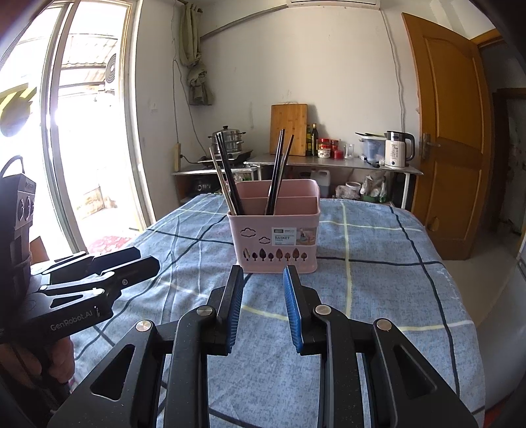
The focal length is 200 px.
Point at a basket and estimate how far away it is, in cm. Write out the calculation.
Pixel: (267, 243)
Endpoints: (230, 226), (318, 226)
Size in pixels = 318 - 230 = 88 px
Actual size: about 13.7 cm
Depth = focal length * actual size / size in pixels = 200 * 13.7 / 88 = 31.1 cm
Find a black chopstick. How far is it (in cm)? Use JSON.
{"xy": [236, 201], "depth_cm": 33.6}
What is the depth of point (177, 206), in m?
1.60
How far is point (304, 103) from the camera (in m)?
1.42
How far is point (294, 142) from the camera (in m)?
1.51
